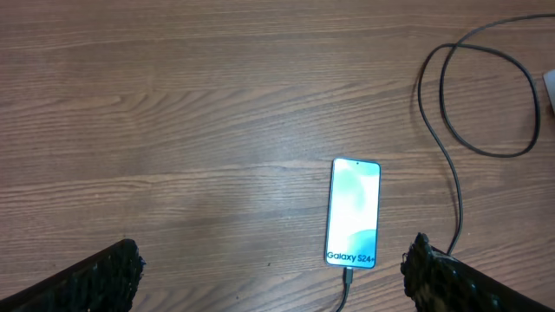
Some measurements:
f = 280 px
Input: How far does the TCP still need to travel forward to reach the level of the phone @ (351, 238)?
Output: about 24.7 centimetres
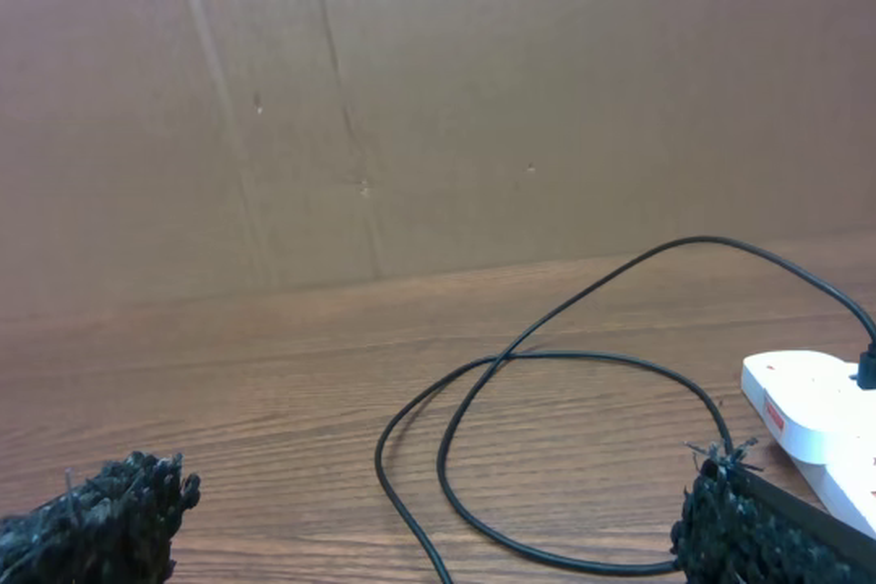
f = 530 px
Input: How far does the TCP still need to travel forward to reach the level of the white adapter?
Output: about 13.8 centimetres
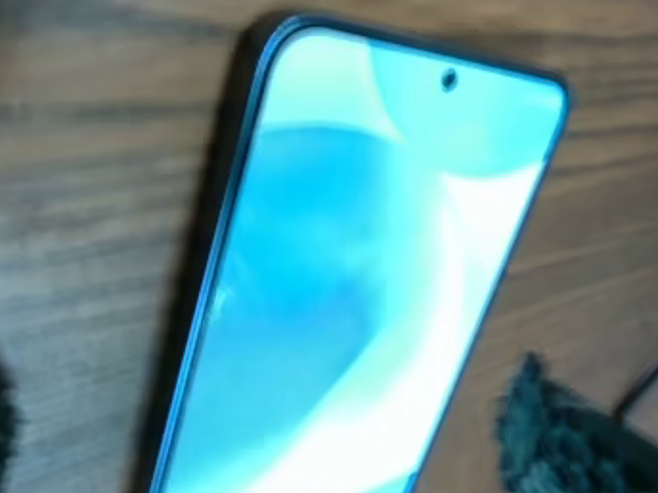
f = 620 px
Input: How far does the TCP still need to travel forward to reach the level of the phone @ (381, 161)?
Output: about 2.7 centimetres
